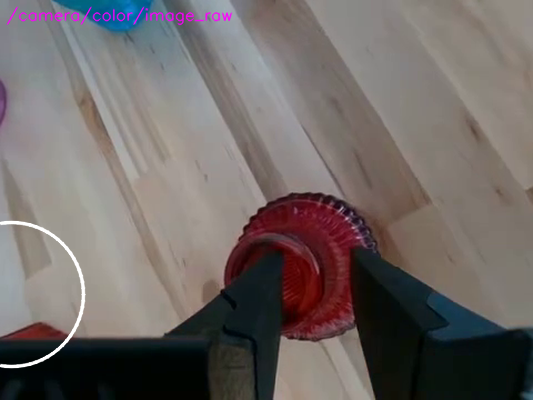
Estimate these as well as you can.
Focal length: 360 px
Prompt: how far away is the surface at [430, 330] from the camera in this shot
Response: 5.9 cm.

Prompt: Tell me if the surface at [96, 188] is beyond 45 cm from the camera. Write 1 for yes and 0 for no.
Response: 0

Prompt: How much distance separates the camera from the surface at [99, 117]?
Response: 28.9 cm.

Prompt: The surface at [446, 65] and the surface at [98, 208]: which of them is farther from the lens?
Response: The surface at [98, 208].

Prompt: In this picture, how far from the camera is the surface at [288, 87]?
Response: 23.9 cm.

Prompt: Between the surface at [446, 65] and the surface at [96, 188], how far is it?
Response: 26.2 cm.

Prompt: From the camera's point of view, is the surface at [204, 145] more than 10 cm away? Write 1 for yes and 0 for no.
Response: 1

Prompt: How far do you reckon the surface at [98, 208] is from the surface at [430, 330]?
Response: 27.6 cm.

